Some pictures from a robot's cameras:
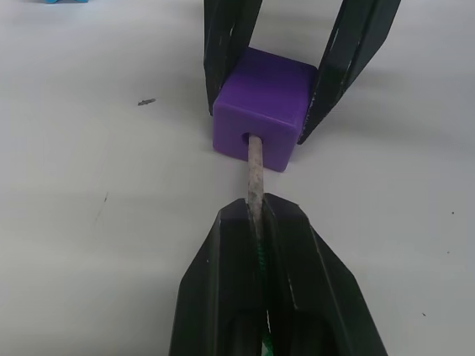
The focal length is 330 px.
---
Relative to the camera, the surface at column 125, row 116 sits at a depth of 13 cm.
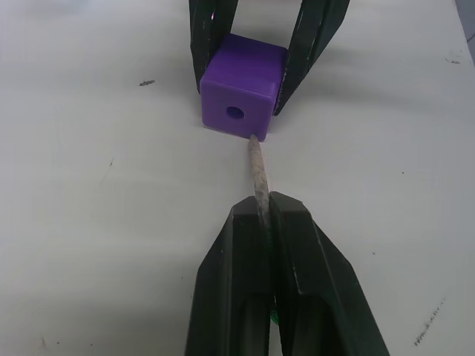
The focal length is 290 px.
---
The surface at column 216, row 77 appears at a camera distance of 11 cm.
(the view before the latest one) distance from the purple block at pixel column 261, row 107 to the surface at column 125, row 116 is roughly 6 cm
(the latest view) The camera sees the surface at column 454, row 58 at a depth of 15 cm.
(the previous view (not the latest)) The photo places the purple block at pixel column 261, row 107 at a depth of 11 cm.
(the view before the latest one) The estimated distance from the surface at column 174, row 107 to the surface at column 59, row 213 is 6 cm.
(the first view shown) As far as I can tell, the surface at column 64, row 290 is 10 cm from the camera.
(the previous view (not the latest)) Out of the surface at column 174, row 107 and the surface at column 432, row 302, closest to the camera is the surface at column 432, row 302.
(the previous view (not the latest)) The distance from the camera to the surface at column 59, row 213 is 11 cm.
